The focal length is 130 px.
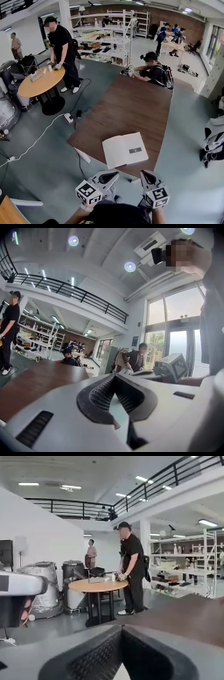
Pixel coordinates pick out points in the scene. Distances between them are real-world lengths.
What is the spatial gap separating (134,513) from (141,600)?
3.108 m

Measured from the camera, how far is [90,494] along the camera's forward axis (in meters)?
7.398

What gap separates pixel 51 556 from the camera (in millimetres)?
3682

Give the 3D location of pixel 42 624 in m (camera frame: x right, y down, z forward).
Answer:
(-1.298, 1.048, 2.253)

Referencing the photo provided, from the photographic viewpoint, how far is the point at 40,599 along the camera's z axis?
7.856ft

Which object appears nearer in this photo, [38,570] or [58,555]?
[38,570]

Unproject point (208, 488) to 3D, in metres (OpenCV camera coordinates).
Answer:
(1.907, -1.581, 1.985)

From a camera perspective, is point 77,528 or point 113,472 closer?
point 77,528

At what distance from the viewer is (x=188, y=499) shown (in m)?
2.450

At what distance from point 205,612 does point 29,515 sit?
4270 millimetres

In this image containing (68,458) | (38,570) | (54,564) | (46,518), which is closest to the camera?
(38,570)

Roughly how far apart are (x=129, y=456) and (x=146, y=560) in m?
4.397

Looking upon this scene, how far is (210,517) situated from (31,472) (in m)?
7.699

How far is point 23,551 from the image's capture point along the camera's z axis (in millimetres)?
3278

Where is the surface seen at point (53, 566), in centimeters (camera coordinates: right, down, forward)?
(-119.8, -2.1, 263.9)

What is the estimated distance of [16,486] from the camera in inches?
219.90

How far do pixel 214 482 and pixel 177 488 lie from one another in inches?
35.96

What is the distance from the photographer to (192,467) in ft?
7.757

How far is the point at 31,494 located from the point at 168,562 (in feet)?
27.245

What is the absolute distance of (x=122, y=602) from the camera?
3.248 meters

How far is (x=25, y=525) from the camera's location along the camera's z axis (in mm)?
3240

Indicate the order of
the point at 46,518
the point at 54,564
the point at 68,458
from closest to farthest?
the point at 54,564 → the point at 46,518 → the point at 68,458

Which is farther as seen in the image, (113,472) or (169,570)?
(113,472)
